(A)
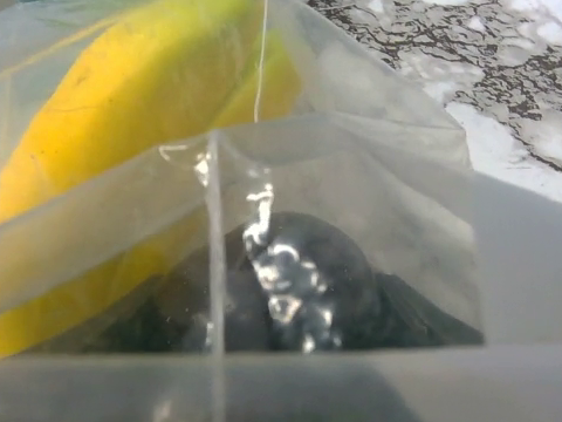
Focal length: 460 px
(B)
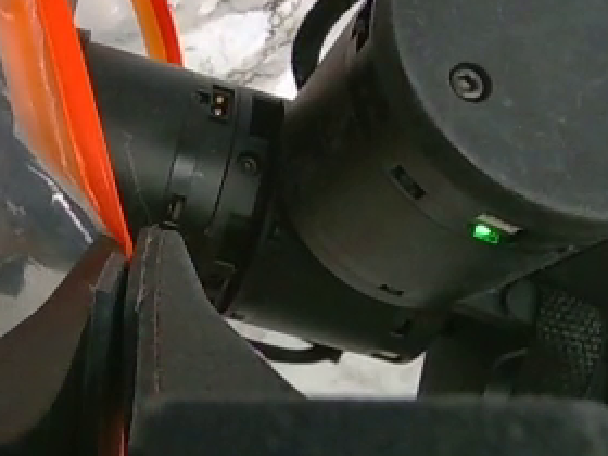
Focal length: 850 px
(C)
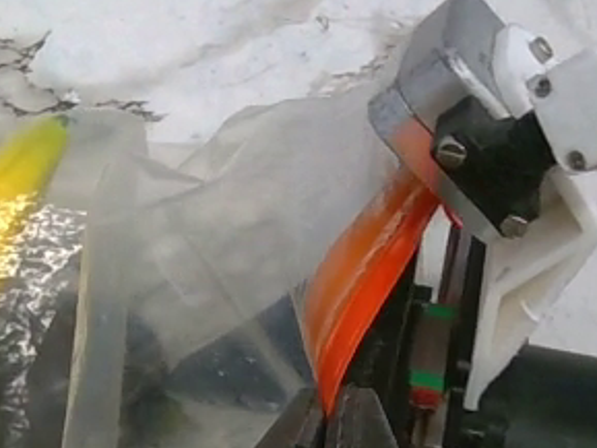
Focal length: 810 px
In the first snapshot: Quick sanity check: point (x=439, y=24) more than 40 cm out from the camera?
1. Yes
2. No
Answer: 2
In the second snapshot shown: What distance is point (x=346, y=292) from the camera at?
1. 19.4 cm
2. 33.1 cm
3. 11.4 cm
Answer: 1
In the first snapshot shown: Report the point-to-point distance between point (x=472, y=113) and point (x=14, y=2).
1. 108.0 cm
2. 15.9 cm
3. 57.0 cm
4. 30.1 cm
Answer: 2
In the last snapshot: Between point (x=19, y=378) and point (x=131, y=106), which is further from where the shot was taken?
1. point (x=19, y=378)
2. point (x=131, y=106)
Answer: 2
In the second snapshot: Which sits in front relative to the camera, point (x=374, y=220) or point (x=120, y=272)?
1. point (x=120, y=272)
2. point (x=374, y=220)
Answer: 1
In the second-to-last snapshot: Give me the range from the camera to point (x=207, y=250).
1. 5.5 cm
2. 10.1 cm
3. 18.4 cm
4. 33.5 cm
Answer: 3
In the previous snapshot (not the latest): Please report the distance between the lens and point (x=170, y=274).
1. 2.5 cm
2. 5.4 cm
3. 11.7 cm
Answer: 3
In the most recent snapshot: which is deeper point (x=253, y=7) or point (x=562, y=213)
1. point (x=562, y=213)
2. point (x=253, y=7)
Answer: 2
